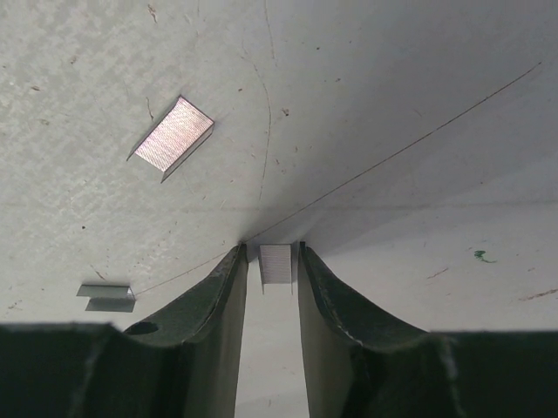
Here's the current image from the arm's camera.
camera range to the surface at (x=398, y=69): 9.8 centimeters
camera depth of the surface at (x=63, y=109): 10.6 centimeters
range to the surface at (x=114, y=117): 10.8 centimeters
depth to the surface at (x=112, y=166): 12.1 centimeters
foreground pick, the surface at (x=155, y=243) vs the surface at (x=330, y=26): the surface at (x=330, y=26)
viewer distance to the surface at (x=547, y=286): 16.5 centimeters
